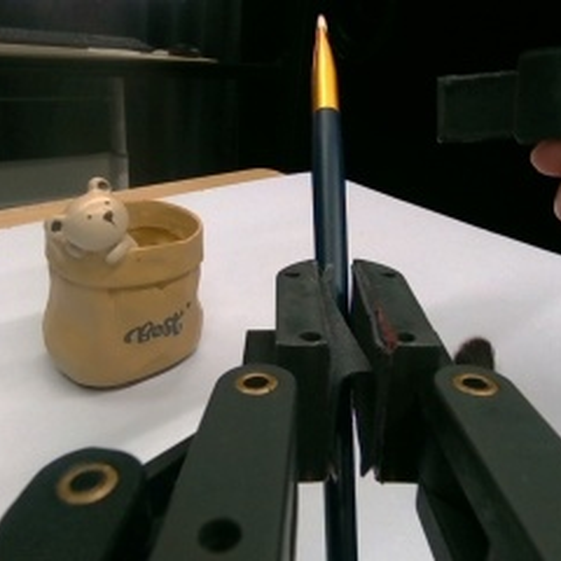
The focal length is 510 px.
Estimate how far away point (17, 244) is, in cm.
40.2
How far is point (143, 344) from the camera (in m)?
0.257
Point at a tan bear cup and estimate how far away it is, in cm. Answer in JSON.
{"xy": [122, 300], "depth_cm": 24.1}
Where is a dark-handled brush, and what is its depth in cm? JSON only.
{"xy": [328, 176], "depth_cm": 10.2}
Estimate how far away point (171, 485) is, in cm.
6.7
